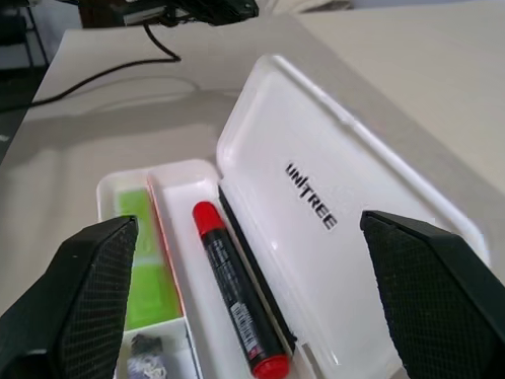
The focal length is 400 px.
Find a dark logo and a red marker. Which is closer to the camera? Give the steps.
Dark logo: pixel (308, 194), depth ≈ 21.0 cm
Red marker: pixel (268, 359), depth ≈ 18.0 cm
Comparison: 18.0 < 21.0
Closer to the camera: red marker
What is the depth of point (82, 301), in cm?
6.6
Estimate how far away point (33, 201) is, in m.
0.304
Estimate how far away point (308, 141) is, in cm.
21.8
